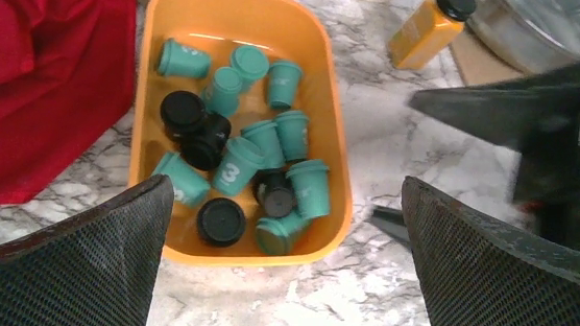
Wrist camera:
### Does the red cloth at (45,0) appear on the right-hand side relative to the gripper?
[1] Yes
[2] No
2

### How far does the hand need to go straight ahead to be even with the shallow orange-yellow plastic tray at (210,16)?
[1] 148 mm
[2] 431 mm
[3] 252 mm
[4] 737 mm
3

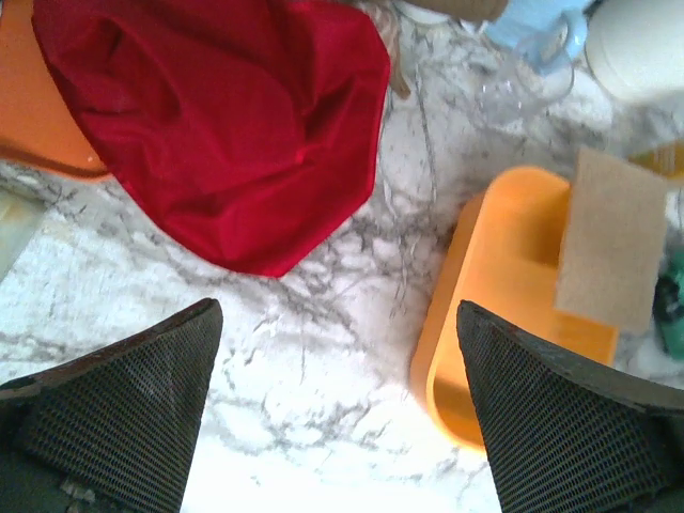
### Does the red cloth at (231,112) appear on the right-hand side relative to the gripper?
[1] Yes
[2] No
2

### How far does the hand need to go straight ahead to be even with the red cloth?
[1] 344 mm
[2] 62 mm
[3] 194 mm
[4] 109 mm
3

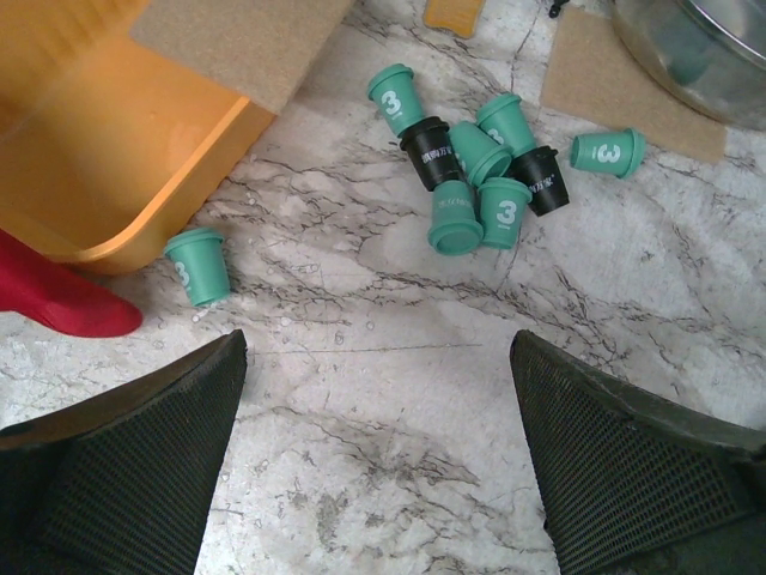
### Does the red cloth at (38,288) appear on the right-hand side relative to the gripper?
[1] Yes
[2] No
2

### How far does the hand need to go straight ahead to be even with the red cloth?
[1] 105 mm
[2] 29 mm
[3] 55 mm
3

